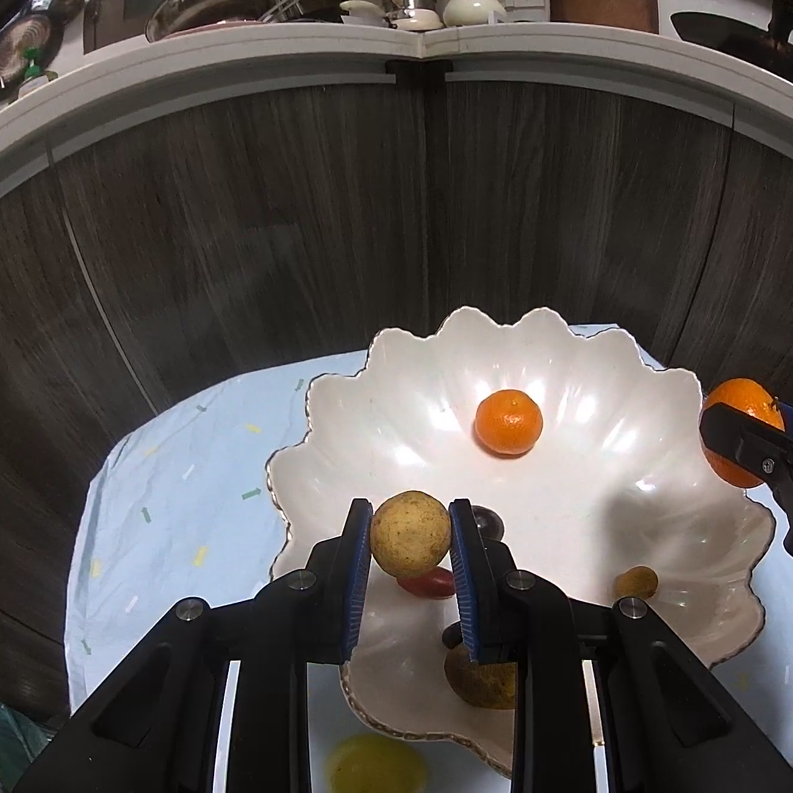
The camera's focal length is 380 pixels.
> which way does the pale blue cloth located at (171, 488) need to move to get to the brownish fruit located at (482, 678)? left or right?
right
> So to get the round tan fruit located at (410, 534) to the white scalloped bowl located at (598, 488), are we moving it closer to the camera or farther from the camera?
farther
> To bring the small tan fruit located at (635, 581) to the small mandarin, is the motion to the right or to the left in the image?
left
